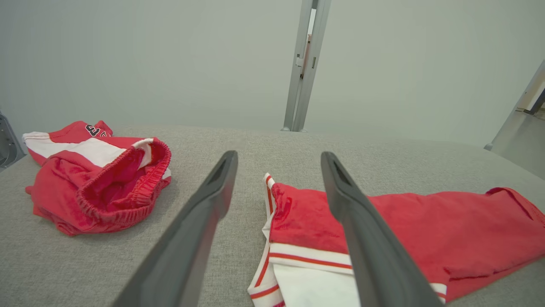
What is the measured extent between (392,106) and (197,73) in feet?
2.39

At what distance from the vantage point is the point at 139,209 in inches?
8.07

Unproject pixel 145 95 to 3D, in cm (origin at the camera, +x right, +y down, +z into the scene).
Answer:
(-42.5, -17.3, 69.5)

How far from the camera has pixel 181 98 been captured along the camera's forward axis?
713mm

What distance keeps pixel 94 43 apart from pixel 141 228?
26.61 inches

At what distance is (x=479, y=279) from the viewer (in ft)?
0.65

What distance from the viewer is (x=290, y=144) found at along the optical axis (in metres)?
0.42

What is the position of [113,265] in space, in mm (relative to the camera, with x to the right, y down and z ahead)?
(-146, 110, 185)

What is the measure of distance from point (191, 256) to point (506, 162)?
755 millimetres

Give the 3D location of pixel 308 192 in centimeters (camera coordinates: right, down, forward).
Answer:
(4.2, 5.3, 24.4)

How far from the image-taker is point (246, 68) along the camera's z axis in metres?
0.69

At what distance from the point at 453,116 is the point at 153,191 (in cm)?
111.2

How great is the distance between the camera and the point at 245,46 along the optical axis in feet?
2.14

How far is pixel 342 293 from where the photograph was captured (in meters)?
0.18

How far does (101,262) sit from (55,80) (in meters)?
0.77

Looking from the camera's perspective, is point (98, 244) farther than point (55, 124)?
No

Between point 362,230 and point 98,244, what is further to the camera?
point 98,244

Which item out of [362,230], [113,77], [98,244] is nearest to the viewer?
[362,230]

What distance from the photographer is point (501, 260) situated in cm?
21.4

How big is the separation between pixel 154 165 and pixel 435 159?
20.86 inches

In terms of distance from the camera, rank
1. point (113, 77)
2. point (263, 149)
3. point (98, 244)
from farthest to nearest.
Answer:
1. point (113, 77)
2. point (263, 149)
3. point (98, 244)

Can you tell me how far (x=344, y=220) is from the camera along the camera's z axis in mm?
79

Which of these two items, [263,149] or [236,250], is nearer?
[236,250]
